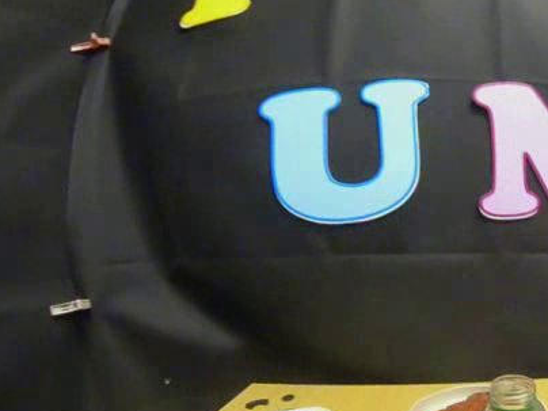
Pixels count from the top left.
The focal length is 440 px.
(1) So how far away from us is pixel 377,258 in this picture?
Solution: roughly 30.8 in
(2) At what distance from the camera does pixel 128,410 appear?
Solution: roughly 34.1 in
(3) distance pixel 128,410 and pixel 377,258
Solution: roughly 26.2 in
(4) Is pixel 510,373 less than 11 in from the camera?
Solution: nope
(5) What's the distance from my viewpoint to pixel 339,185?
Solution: roughly 32.3 in
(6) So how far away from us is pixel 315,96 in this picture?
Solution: roughly 34.1 in
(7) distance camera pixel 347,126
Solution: roughly 33.0 in
